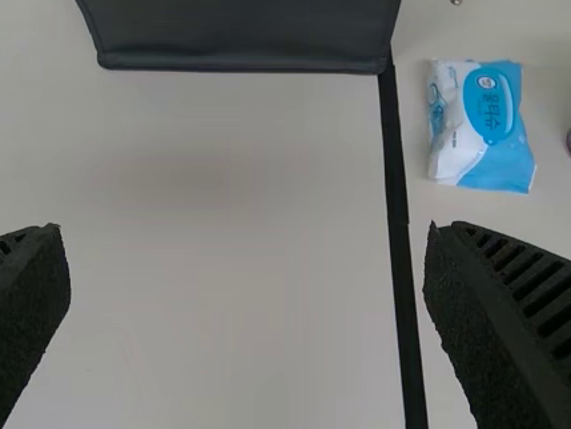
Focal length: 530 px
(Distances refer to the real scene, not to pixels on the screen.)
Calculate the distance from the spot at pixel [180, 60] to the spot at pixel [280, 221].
20.2 centimeters
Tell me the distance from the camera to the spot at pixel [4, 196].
47.9 centimeters
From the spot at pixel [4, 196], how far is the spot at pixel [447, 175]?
40.4 centimeters
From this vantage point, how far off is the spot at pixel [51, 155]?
49.7 centimeters
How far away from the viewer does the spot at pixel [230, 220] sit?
47.2 centimeters
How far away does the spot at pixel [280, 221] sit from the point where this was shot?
47.2 centimeters
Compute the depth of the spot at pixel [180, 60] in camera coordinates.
53.1 centimeters
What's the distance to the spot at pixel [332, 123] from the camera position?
51.6 centimeters
